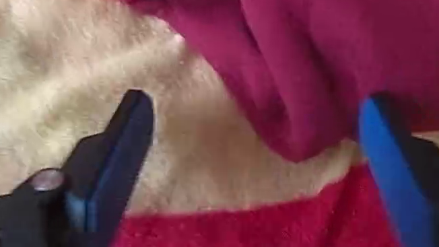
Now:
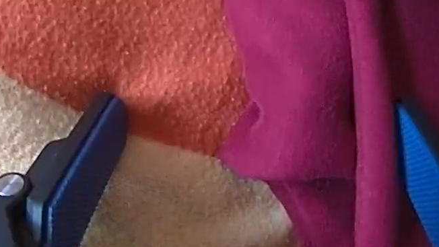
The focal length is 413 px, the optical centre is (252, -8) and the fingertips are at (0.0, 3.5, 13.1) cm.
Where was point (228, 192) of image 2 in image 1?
[127, 29]
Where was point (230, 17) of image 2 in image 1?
out of view
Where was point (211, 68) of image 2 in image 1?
out of view
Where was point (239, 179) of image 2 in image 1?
[136, 17]
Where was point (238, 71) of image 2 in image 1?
out of view
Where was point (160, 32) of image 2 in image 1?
out of view
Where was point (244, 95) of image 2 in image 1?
out of view
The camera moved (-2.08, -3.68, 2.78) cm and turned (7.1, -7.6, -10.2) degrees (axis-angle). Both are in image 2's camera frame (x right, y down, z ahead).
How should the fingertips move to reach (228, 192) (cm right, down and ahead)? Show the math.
In image 1: (127, 29)
Lens distortion: too large to triangulate
Estimated depth ≈ 11.2 cm
Right of the camera ≈ -0.7 cm
Down from the camera ≈ 5.9 cm
Offset = (right, down, depth) - fingertips = (-0.7, 5.9, 11.2) - (0.0, 3.5, 13.1) = (-0.7, 2.4, -1.9) cm
Would the fingertips close on that exact spot? no
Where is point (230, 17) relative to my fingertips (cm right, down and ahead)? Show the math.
In image 1: out of view, so can't triangulate
Estimated depth ≈ 13.1 cm
Right of the camera = (x - centre x) * depth / focal length = (230 - 252) * 13.1 / 413 = -0.7 cm
Down from the camera = (y - centre y) * depth / focal length = (17 - (-8)) * 13.1 / 413 = 0.8 cm
Offset = (right, down, depth) - fingertips = (-0.7, 0.8, 13.1) - (0.0, 3.5, 13.1) = (-0.7, -2.7, 0.0) cm
Would the fingertips close on that exact spot? no
